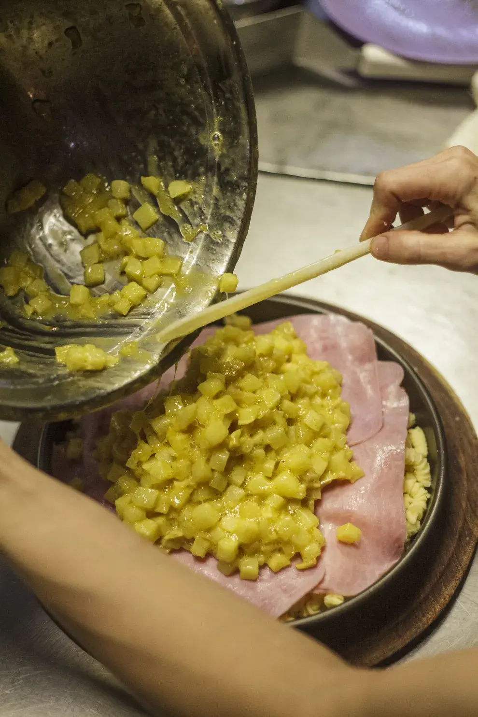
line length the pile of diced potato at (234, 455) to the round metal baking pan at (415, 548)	13.9 cm.
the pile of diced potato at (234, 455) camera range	51.5 cm.
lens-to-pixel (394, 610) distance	48.8 cm.
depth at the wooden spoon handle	47.4 cm.
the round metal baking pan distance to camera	48.4 cm.
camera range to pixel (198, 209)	48.3 cm.
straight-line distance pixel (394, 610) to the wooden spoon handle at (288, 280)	23.4 cm.
